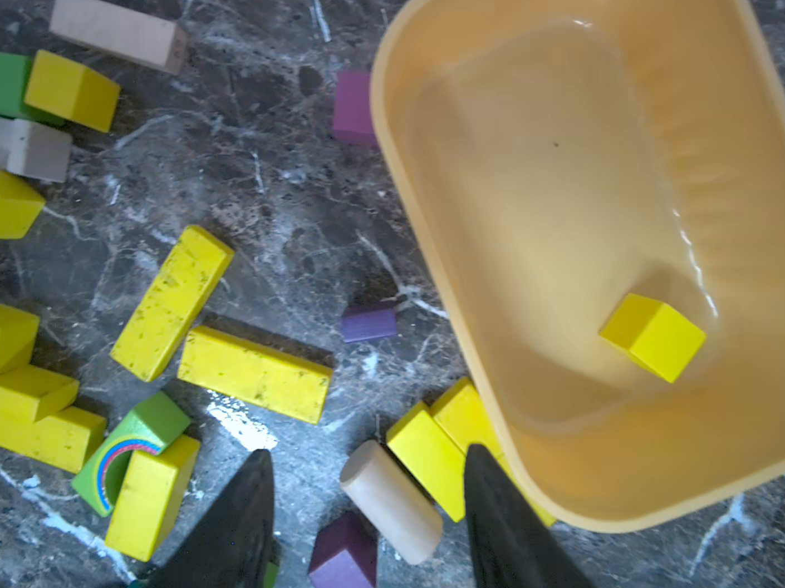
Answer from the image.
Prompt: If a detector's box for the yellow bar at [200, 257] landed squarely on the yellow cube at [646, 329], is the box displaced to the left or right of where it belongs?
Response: right

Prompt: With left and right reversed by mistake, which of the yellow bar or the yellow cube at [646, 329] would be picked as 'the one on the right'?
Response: the yellow bar

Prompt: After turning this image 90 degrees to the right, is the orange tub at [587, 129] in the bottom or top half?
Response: bottom

